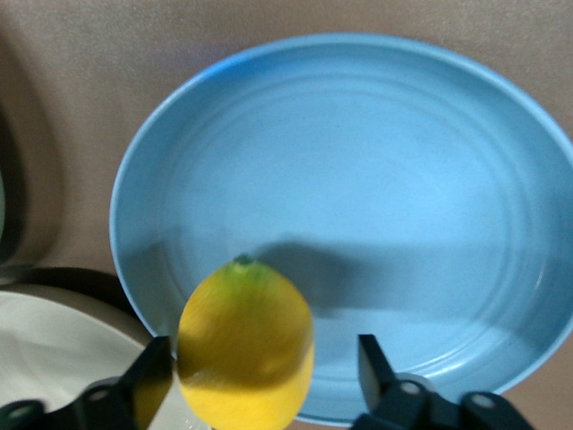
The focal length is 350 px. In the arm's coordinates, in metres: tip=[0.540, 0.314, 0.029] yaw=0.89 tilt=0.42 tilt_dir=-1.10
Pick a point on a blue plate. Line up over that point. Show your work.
Blue plate: at (377, 166)
Spot straight below the gripper: (265, 342)
Error right in the image ≈ 0.044 m
Error up in the image ≈ 0.079 m
Image right, in the arm's axes = (cos(yaw), sin(yaw)) = (cos(0.89), sin(0.89)) = (0.629, 0.777)
Image up, in the arm's axes = (-sin(yaw), cos(yaw)) = (-0.777, 0.629)
Move = error right * image right + error up * image up = 0.044 * (0.629, 0.777) + 0.079 * (-0.777, 0.629) = (-0.034, 0.084) m
Goal = tip + move = (0.540, 0.314) + (-0.034, 0.084) = (0.506, 0.398) m
Distance to move = sqrt((-0.034)^2 + 0.084^2) = 0.091 m
Lined up before moving (within 0.02 m)? 0.091 >= 0.02, so no
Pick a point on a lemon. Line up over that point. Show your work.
Lemon: at (245, 340)
Spot straight below the gripper: (265, 342)
Error right in the image ≈ -0.002 m
Error up in the image ≈ 0.023 m
Image right, in the arm's axes = (cos(yaw), sin(yaw)) = (cos(0.89), sin(0.89)) = (0.629, 0.777)
Image up, in the arm's axes = (-sin(yaw), cos(yaw)) = (-0.777, 0.629)
Move = error right * image right + error up * image up = -0.002 * (0.629, 0.777) + 0.023 * (-0.777, 0.629) = (-0.019, 0.013) m
Goal = tip + move = (0.540, 0.314) + (-0.019, 0.013) = (0.521, 0.327) m
Distance to move = sqrt((-0.019)^2 + 0.013^2) = 0.023 m
Lined up before moving (within 0.02 m)? 0.023 >= 0.02, so no
